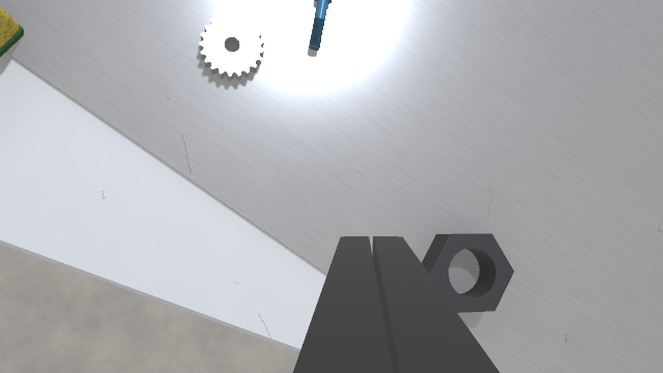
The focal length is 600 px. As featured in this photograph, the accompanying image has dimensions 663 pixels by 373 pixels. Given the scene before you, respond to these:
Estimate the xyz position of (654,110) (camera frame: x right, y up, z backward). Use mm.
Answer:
(185, 44, -346)

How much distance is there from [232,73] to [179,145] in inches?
1.75

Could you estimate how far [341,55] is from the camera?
317mm

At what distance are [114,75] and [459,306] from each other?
0.204m

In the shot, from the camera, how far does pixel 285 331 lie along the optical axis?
304 mm

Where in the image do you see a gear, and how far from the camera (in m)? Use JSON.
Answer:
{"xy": [237, 36], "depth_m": 0.299}

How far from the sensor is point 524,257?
326 mm

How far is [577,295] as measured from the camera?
0.329 meters

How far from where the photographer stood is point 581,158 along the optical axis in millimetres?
336

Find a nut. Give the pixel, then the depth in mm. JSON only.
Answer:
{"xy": [488, 266], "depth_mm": 309}

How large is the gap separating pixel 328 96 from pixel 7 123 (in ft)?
0.515

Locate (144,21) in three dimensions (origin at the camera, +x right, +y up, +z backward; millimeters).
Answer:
(-94, 83, -302)

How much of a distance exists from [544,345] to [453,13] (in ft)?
0.610

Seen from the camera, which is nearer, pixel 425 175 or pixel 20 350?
pixel 425 175

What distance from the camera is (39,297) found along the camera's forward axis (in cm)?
86.2

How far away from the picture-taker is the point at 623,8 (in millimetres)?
347

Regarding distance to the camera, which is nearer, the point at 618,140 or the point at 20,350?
the point at 618,140

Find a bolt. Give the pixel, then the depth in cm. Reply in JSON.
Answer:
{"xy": [318, 24], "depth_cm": 31.0}

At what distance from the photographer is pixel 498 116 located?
1.081 ft

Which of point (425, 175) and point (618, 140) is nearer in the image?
point (425, 175)
